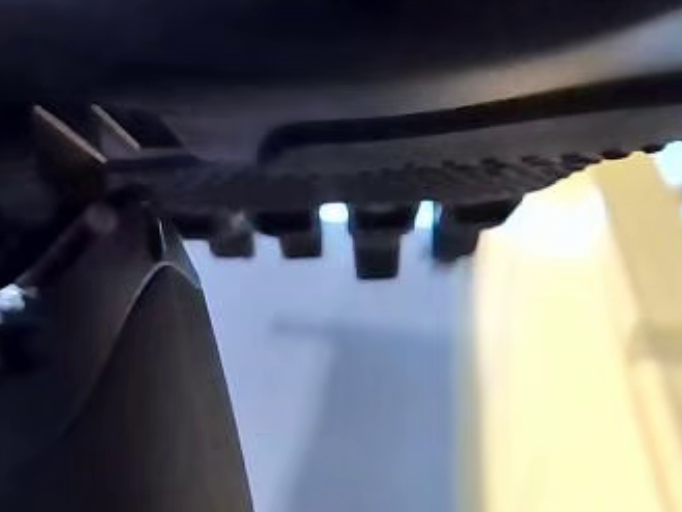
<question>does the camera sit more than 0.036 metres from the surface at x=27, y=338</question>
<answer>yes</answer>
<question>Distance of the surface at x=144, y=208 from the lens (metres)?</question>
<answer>I'd say 0.069 metres.</answer>
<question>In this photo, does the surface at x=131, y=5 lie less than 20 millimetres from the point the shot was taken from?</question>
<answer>no</answer>
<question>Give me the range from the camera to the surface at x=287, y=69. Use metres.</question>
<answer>Depth: 0.055 metres.</answer>
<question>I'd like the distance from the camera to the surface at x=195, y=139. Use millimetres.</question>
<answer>Around 64 millimetres.</answer>
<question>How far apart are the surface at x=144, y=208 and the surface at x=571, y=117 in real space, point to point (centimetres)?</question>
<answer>About 4.5 centimetres.</answer>
